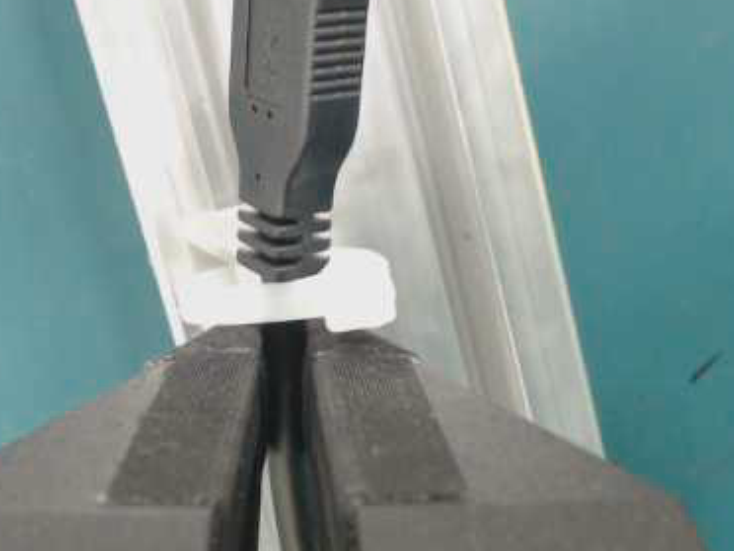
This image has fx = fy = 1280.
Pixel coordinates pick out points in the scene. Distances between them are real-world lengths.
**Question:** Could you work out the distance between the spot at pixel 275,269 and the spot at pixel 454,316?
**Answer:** 57 mm

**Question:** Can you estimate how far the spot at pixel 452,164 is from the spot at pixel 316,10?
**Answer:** 66 mm

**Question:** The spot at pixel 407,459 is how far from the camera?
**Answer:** 99 mm

